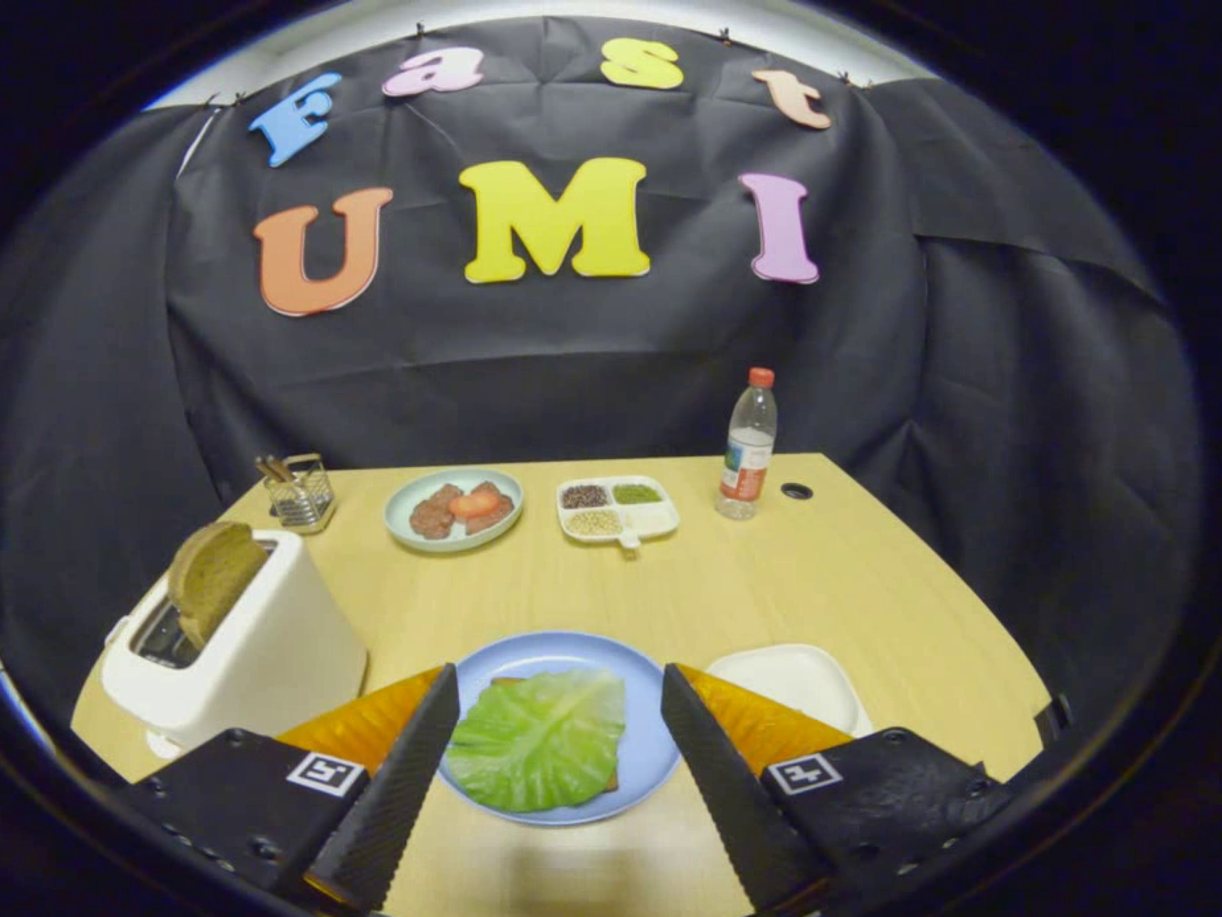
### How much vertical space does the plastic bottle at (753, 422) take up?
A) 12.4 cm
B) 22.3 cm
B

